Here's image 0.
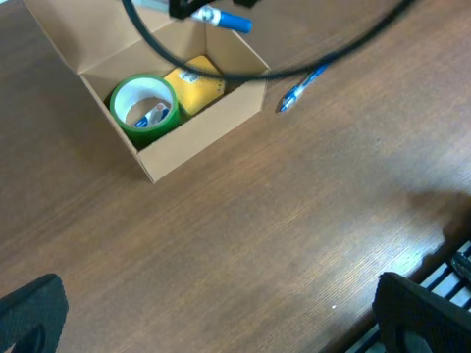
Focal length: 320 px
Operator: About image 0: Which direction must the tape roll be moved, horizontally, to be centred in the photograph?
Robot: right
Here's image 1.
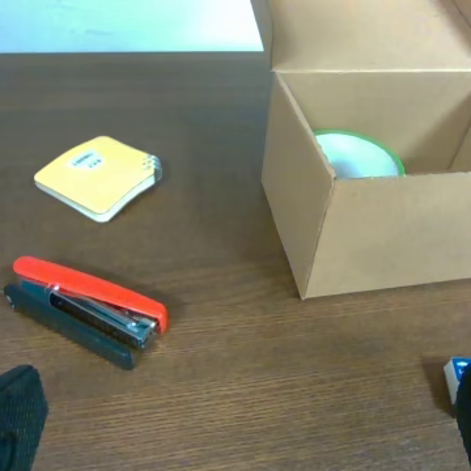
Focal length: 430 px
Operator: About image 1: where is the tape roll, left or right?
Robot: right
